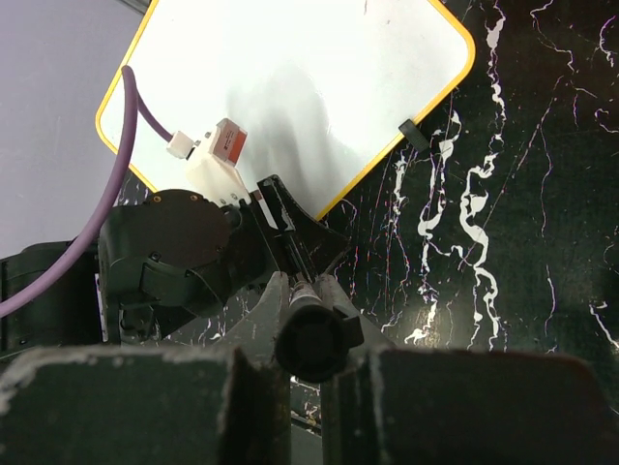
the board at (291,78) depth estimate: 36.7 centimetres
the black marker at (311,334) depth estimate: 7.4 centimetres
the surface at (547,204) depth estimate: 29.7 centimetres
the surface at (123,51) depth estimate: 81.1 centimetres
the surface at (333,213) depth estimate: 42.8 centimetres
